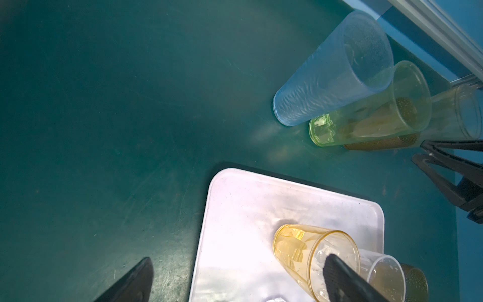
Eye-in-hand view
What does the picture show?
Several see-through coloured cups lie or stand on a dark green surface and a pale tray, with black gripper parts at the edges.
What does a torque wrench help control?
It helps control how tightly a bolt or nut is turned.
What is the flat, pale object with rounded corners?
It is a tray.
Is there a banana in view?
No, there is no banana in view.
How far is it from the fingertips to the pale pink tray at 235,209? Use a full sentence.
The distance separating the pale pink tray at 235,209 from the fingertips is 15.9 centimetres.
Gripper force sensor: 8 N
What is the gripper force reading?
The gripper force reading is 8 N.
